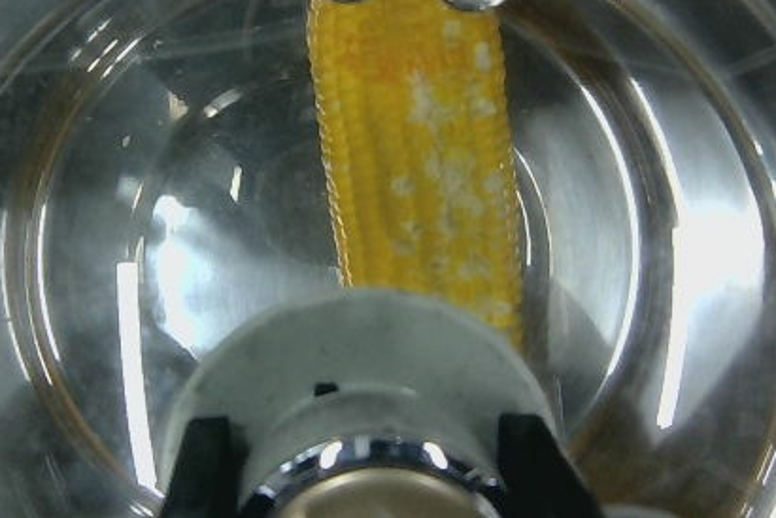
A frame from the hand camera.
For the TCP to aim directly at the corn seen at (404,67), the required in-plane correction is 1 cm to the right and 7 cm up.
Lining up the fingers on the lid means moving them 9 cm to the left and 4 cm up.
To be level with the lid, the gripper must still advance 11 cm.
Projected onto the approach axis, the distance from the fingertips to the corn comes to 7 cm.
